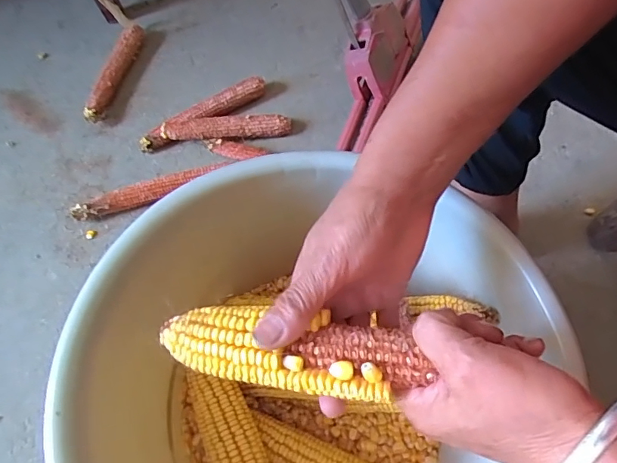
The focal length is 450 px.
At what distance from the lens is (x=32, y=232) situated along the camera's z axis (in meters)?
0.69

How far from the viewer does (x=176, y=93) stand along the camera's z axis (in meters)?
0.81

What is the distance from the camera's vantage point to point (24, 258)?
66.8cm

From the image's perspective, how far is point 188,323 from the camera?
0.28 metres

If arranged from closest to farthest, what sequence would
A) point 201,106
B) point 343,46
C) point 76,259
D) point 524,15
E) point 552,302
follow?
point 524,15
point 552,302
point 76,259
point 201,106
point 343,46

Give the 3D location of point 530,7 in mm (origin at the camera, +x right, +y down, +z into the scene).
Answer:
(116, -117, 236)

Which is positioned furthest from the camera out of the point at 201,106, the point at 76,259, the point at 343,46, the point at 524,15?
the point at 343,46

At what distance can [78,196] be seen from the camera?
2.305ft

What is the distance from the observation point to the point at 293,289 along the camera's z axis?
0.838 feet

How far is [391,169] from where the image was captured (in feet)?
0.85

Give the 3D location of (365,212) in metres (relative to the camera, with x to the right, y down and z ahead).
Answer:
(0.032, -0.011, 0.257)

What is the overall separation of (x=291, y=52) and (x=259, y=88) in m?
0.13

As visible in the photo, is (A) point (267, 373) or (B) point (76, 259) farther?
(B) point (76, 259)

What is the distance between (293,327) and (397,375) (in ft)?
0.21

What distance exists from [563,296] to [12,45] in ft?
3.30

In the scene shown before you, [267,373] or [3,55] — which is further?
[3,55]

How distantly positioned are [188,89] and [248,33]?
163mm

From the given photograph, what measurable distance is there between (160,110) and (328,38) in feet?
1.10

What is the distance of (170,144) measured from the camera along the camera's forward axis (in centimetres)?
73.7

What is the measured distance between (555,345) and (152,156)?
2.075 ft

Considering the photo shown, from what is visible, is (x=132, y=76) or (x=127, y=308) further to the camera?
(x=132, y=76)

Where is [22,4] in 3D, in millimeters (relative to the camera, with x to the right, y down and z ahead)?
(-544, -431, 861)

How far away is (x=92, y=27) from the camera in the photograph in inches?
32.42
